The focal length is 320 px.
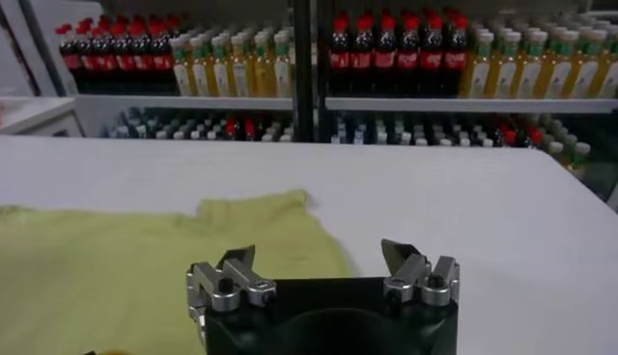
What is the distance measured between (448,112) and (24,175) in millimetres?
1281

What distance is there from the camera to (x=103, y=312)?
1.034 ft

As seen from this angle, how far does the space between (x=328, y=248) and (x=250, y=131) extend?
895mm

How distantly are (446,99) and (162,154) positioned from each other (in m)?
0.836

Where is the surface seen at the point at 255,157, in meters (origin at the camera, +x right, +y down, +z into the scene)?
(-0.104, -0.043, 0.581)

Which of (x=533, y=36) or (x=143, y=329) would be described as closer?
(x=143, y=329)

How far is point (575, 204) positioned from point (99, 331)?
0.591m

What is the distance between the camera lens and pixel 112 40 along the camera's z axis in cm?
111.8

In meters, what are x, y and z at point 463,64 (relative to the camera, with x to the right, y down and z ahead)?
(0.459, -0.357, 0.970)

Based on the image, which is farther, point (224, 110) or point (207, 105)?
point (224, 110)

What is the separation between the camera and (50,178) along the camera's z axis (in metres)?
0.542

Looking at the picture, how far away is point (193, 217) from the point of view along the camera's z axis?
1.440 feet

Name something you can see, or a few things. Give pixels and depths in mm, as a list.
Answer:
- cloth (126, 259): 374 mm

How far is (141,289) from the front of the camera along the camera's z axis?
337 mm

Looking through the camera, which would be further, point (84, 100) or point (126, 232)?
point (84, 100)

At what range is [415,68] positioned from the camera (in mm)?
1001

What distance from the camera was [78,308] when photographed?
31.9 centimetres

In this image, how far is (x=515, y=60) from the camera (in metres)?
0.941
